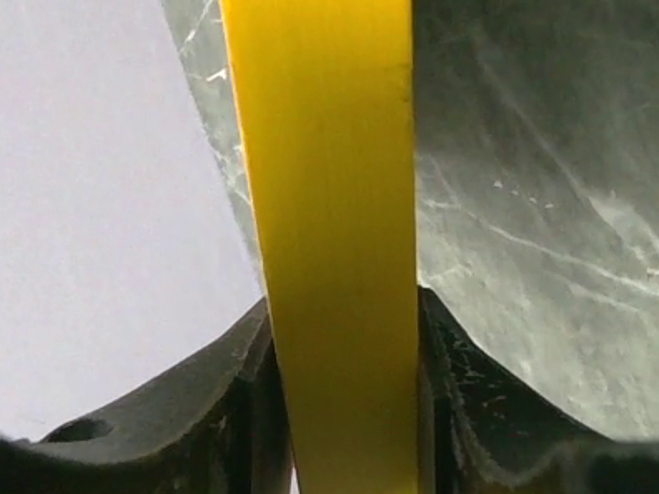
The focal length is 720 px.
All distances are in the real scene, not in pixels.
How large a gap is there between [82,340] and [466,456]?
58.8cm

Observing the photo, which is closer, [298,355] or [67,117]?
[298,355]

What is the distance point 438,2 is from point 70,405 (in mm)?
467

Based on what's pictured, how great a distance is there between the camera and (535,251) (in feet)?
0.990

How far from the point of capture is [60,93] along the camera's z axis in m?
0.592

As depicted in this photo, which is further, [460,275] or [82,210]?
[82,210]

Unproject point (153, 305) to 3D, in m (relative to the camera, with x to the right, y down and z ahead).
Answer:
(-0.149, 0.049, 0.633)

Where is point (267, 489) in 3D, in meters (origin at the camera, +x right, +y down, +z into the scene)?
(-0.009, 0.036, 0.108)

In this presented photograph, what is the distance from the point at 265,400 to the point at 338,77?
1.83 inches

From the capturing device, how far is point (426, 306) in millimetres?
127

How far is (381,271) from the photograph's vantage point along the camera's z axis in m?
0.100

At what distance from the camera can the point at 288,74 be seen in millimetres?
84

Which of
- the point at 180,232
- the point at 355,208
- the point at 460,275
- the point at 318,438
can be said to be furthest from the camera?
the point at 180,232

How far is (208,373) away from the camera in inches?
3.91

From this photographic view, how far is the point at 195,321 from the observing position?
2.133 ft

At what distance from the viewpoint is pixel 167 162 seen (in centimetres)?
63.1

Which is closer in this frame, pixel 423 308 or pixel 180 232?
pixel 423 308

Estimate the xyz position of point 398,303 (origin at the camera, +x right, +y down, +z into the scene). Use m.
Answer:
(0.010, 0.008, 0.103)

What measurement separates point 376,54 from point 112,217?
1.849 ft

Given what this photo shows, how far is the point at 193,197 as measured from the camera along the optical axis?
64.2cm

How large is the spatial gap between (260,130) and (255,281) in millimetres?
586

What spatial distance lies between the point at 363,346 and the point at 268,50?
4.6 cm

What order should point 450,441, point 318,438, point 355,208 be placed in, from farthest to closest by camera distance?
point 318,438 > point 355,208 > point 450,441
